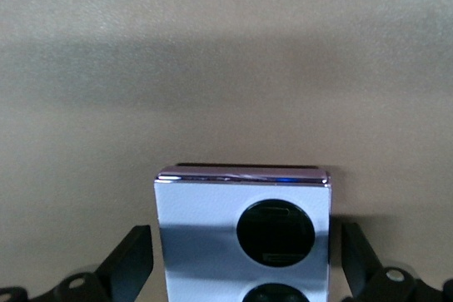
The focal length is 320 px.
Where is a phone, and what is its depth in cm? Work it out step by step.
Pixel: (245, 227)
Edges: (161, 237), (328, 237)
Apparent size = 328 - 161 = 167 px
Real size ≈ 7.1 cm
Depth = focal length × real size / apparent size = 320 × 7.1 / 167 = 13.6 cm
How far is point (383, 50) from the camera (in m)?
0.126
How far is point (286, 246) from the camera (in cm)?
13.2
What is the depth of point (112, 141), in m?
0.147
